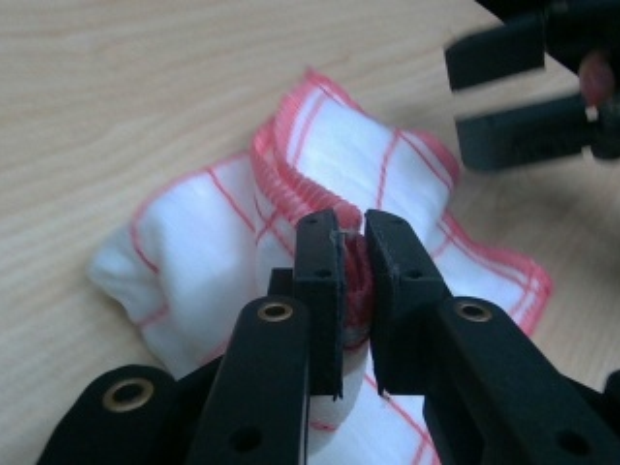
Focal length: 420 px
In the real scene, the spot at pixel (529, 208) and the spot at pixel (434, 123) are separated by 7 cm, point to point.
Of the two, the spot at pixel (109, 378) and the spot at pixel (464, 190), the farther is the spot at pixel (464, 190).
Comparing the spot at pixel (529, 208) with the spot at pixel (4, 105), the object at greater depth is the spot at pixel (529, 208).
